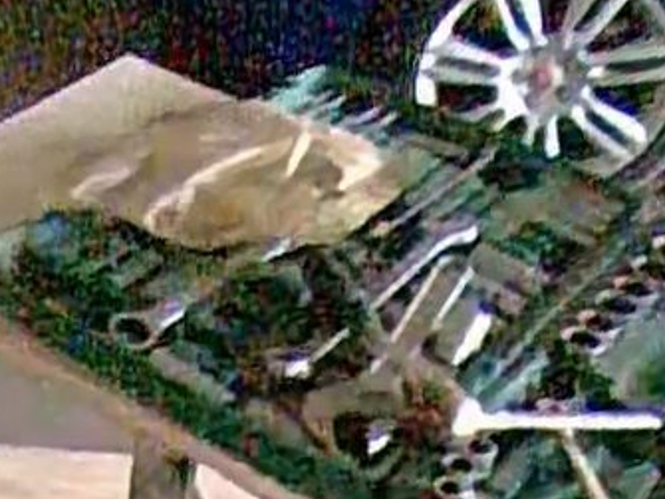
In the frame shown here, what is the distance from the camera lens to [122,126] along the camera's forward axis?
1084 millimetres

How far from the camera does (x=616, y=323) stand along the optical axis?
2.994 feet

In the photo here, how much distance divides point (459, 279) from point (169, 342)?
21.6 centimetres

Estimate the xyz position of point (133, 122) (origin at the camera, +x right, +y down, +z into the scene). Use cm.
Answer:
(-15.9, -10.2, 108.1)

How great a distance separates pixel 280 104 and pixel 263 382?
30.9 cm

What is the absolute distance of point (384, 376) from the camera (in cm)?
84.7

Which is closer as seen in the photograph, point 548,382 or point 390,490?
point 390,490

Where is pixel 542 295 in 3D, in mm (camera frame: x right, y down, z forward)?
(144, 32, 961)

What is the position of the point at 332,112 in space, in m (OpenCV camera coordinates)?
(-0.001, -0.112, 1.116)

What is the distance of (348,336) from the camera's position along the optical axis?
87.3 cm

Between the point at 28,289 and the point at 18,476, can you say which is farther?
the point at 18,476

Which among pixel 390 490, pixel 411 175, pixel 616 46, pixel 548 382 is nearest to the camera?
pixel 390 490

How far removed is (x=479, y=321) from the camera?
2.999ft

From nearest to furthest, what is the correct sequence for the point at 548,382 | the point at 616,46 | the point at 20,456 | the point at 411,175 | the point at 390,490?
the point at 390,490
the point at 548,382
the point at 411,175
the point at 20,456
the point at 616,46

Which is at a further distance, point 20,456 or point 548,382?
point 20,456

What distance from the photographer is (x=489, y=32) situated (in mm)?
2160

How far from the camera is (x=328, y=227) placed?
37.73 inches

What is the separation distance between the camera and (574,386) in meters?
0.862

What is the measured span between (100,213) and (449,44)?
1358mm

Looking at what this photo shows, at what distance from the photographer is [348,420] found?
83.1 cm

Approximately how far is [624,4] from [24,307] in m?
1.391

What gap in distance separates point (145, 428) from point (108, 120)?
0.965 ft

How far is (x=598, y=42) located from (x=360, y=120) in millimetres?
1102
